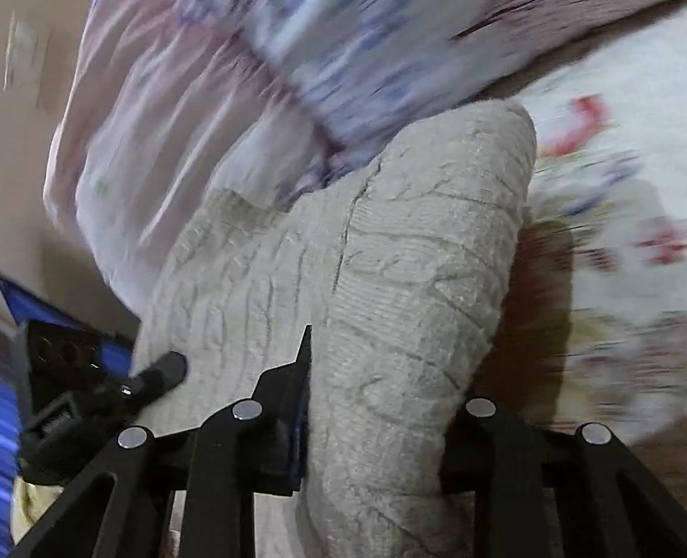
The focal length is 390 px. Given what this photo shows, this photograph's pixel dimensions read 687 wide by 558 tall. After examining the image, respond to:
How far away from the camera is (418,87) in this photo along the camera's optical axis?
9.22 inches

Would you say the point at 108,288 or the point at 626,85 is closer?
the point at 626,85

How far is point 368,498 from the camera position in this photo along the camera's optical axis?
2.76 inches

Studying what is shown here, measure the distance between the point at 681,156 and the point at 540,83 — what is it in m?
0.12

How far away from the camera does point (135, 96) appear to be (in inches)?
11.39

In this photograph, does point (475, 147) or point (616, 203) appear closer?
point (475, 147)

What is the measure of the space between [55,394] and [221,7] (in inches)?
12.56

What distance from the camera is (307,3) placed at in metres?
0.20

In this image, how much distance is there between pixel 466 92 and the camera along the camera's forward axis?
233 millimetres

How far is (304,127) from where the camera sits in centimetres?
31.3

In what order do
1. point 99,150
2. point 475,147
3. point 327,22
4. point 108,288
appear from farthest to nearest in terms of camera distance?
point 108,288
point 99,150
point 327,22
point 475,147

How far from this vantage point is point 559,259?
6.15 inches

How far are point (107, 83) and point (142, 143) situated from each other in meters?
0.07

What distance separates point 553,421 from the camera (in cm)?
12.9

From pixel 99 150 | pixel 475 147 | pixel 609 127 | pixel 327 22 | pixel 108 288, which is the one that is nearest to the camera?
pixel 475 147

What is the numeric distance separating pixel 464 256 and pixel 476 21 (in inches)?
7.29

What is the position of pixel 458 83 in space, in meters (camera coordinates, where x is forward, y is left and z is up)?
(0.225, -0.076, 0.130)

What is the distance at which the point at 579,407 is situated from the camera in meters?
0.12

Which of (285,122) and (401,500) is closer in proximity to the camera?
(401,500)

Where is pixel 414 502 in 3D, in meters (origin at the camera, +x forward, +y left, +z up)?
(0.069, -0.014, -0.046)

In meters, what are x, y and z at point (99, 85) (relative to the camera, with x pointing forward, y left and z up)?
(0.285, 0.242, 0.180)

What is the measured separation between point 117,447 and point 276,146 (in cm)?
28.5

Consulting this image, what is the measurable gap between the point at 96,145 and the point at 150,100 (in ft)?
0.32
